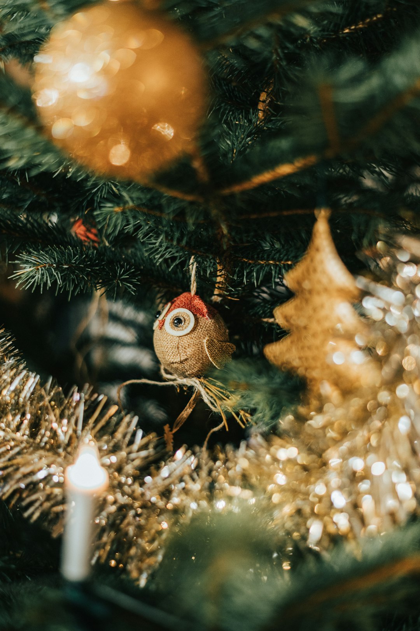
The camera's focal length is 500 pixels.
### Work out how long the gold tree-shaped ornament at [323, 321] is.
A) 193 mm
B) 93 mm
B)

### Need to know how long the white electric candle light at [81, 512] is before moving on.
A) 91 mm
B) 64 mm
B)

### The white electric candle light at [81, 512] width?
12 mm

